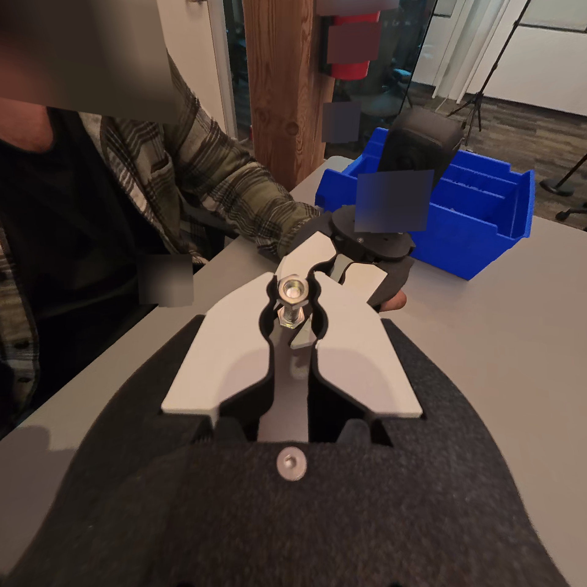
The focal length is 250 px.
point (548, 294) distance to camera (cm) = 38.2
camera depth of point (269, 56) (cm) = 58.0
lens-to-point (45, 197) distance (cm) = 25.9
depth reading for point (461, 3) (cm) = 296.9
depth reading for point (510, 20) (cm) = 292.3
3D distance between point (461, 3) and point (314, 135) (cm) = 425.8
point (489, 5) z distance from camera (cm) = 288.4
point (314, 135) depth (from camera) (cm) = 72.1
